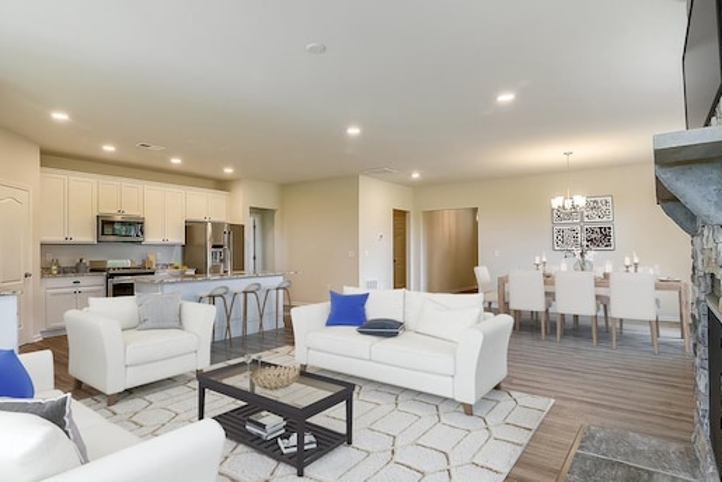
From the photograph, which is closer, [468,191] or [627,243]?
[627,243]

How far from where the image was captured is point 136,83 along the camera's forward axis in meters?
3.55

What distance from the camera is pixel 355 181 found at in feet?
27.0

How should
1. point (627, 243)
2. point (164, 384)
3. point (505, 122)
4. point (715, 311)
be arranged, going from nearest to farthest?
point (715, 311), point (164, 384), point (505, 122), point (627, 243)

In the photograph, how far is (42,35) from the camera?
2690 mm

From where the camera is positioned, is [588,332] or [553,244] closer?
[588,332]

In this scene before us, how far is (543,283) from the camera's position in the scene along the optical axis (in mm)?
6106

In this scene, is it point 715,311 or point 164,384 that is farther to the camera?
point 164,384

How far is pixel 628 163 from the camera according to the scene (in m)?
7.45

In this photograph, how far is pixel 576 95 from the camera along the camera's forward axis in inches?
160

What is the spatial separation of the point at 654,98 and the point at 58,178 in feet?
24.7

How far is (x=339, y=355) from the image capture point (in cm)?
404

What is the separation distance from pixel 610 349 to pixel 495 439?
129 inches

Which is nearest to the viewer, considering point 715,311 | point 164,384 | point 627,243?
point 715,311

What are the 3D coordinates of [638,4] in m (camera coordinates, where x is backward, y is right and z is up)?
(-2.57, 1.62, 1.39)

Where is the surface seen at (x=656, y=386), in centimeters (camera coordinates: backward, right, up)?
(-409, 264, -129)

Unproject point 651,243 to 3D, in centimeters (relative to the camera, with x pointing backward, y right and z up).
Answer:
(-749, 482, -2)

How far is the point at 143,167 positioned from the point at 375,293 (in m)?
5.33

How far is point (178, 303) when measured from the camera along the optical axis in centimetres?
416

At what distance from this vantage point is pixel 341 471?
8.23ft

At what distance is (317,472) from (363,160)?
5.17 m

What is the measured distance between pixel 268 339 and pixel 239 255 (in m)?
3.12

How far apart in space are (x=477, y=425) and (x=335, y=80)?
9.48 feet
